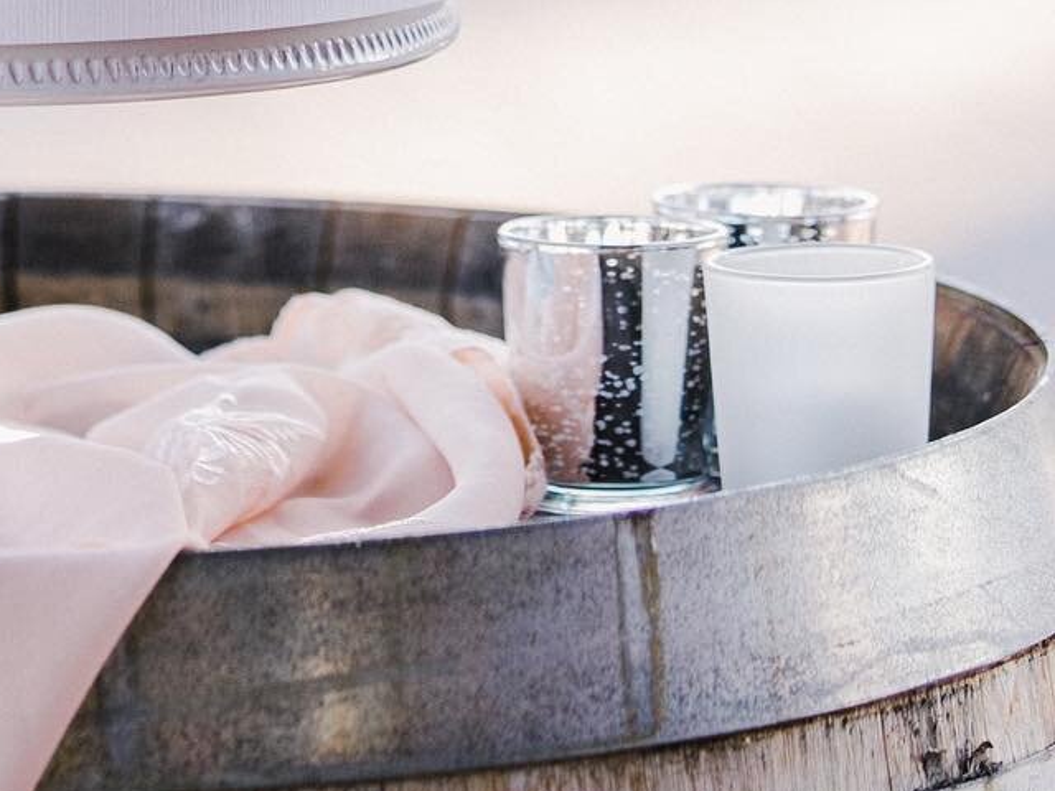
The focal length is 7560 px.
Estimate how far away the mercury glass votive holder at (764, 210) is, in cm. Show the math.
Opposite edges: (652, 210), (878, 210)
Physical span: about 6.2 cm
Span in pixels = 878 - 652 = 226 px
Depth = focal length * physical span / span in pixels = 7560 * 6.2 / 226 = 207.4 cm
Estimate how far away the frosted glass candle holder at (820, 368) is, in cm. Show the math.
Opposite edges: (820, 245), (820, 473)
Physical span: about 5.8 cm
Span in pixels = 473 - 245 = 228 px
Depth = focal length * physical span / span in pixels = 7560 * 5.8 / 228 = 192.3 cm
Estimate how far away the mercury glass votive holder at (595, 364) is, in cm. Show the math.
Opposite edges: (605, 215), (605, 510)
Physical span: about 7.8 cm
Span in pixels = 510 - 215 = 295 px
Depth = focal length * physical span / span in pixels = 7560 * 7.8 / 295 = 199.9 cm
